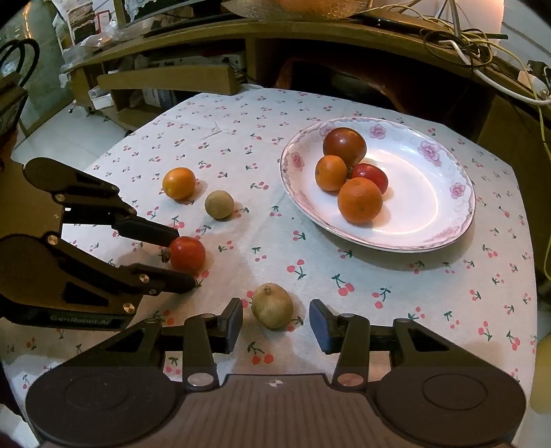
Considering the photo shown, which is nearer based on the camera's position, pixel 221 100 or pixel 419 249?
pixel 419 249

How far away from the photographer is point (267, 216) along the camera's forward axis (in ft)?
0.729

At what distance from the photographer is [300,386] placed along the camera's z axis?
0.054m

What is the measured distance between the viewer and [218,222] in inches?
8.74

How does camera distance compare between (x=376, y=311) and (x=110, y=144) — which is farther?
(x=110, y=144)

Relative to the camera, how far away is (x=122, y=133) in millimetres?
904

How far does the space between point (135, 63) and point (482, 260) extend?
0.823m

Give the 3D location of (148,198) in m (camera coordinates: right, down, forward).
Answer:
(-0.139, -0.047, 0.248)

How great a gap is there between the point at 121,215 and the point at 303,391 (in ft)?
0.557

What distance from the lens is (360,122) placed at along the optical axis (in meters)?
0.253

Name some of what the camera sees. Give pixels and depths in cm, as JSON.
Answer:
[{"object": "red tomato", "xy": [186, 254], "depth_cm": 18.0}, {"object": "tan round fruit", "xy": [271, 305], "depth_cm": 13.4}]

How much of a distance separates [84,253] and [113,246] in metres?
0.114

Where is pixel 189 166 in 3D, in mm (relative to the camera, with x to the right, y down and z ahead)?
(-103, -88, 276)

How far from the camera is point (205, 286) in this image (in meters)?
0.184

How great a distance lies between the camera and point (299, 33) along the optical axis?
28.3 centimetres

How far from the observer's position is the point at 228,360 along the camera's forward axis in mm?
150

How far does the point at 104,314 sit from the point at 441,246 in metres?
0.206

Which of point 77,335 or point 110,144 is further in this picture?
point 110,144
